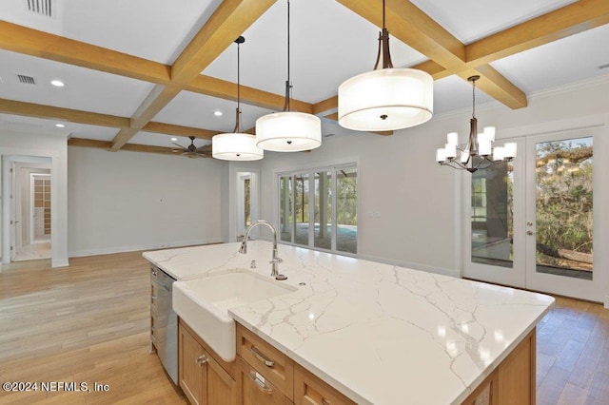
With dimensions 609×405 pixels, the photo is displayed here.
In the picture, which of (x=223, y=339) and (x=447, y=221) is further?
(x=447, y=221)

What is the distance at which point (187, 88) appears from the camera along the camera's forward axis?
3.31 meters

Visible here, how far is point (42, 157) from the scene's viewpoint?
5.75 m

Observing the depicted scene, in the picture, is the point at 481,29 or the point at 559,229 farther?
the point at 559,229

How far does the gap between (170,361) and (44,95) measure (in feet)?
13.5

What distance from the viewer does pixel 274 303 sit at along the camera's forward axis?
1.34 m

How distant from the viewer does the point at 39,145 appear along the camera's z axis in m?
5.63

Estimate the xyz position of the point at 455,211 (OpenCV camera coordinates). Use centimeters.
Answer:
(241, 14, 461)

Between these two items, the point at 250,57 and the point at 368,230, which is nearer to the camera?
the point at 250,57

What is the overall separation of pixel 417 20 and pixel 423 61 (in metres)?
1.03

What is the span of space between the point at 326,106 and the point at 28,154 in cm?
576

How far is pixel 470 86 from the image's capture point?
368 cm

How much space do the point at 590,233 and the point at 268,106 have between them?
14.4 ft

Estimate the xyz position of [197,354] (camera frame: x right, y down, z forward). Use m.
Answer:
(-0.60, 0.85, 1.61)

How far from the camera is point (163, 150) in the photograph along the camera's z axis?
300 inches

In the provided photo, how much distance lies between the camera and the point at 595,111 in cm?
350

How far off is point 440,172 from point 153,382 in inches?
184

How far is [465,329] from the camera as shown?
107 centimetres

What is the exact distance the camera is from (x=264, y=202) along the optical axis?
857 centimetres

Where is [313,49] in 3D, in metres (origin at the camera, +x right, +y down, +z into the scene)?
(0.09, -1.45, 2.74)

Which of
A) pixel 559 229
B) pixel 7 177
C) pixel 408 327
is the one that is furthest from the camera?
pixel 7 177

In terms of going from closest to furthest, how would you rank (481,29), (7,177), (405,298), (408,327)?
(408,327)
(405,298)
(481,29)
(7,177)

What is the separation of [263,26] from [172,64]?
1240mm
